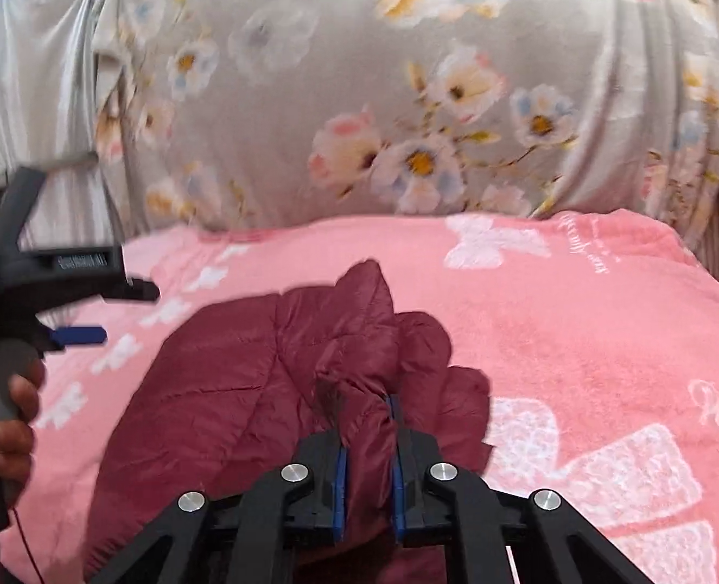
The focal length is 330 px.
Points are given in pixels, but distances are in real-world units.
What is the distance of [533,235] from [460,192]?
0.681 feet

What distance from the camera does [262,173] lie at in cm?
79.3

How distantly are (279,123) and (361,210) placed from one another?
302 millimetres

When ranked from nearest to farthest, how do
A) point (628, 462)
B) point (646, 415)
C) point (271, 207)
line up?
point (628, 462), point (646, 415), point (271, 207)

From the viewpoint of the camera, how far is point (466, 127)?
670 mm

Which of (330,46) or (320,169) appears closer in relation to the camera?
(330,46)

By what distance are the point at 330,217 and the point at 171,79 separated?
0.604 m

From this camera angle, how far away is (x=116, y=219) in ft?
2.671

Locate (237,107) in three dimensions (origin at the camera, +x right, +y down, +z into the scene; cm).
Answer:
(-29.3, -45.1, 68.7)

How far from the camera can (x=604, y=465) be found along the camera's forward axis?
180mm

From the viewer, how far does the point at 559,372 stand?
289 millimetres

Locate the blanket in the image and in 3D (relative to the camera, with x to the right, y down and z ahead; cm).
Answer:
(613,329), at (31.8, 3.9, 33.3)

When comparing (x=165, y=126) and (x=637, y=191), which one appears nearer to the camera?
(x=637, y=191)

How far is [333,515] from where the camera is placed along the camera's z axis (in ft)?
0.200

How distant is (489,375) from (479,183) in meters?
0.581

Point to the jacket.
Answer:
[271,394]

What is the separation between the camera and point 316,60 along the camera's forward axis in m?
0.607

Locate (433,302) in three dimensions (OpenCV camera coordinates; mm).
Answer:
(106, 14, 473)

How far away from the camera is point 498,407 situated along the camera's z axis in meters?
0.266
